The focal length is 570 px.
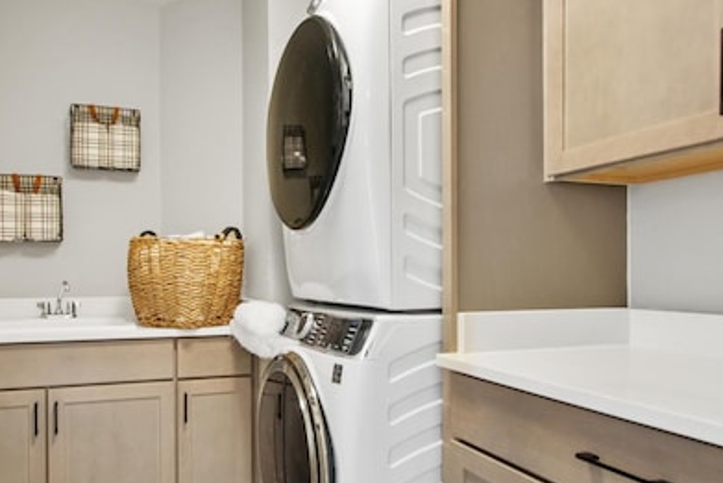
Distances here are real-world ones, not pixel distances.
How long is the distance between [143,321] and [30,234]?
80 cm

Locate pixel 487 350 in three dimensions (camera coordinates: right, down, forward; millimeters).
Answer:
(298, 266, 1410)

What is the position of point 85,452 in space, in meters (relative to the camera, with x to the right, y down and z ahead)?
(-1.02, 0.78, 1.99)

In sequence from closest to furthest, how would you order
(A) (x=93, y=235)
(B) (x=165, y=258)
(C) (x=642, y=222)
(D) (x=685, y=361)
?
(D) (x=685, y=361) < (C) (x=642, y=222) < (B) (x=165, y=258) < (A) (x=93, y=235)

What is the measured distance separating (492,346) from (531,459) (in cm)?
34

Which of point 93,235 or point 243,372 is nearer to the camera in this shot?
point 243,372

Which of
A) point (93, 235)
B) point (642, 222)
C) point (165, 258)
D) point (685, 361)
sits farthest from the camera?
point (93, 235)

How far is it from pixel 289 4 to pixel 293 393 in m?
1.58

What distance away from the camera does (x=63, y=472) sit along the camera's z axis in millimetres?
1953

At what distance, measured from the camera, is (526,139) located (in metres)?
1.50

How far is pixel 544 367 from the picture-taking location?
1.24m

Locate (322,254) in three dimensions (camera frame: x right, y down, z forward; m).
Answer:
(-0.12, 0.04, 1.63)

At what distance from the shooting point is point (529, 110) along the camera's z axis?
151 cm

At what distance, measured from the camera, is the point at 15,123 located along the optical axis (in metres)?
2.56

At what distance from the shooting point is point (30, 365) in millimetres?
1929

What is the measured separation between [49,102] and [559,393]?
2615mm

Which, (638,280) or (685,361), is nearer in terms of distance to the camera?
(685,361)

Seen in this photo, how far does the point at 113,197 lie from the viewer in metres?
2.72

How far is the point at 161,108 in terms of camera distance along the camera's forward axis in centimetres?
281

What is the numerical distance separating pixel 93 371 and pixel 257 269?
0.76m

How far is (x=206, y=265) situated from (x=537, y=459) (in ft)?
4.80

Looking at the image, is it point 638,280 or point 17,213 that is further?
point 17,213

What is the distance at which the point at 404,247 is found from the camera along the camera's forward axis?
4.67 ft
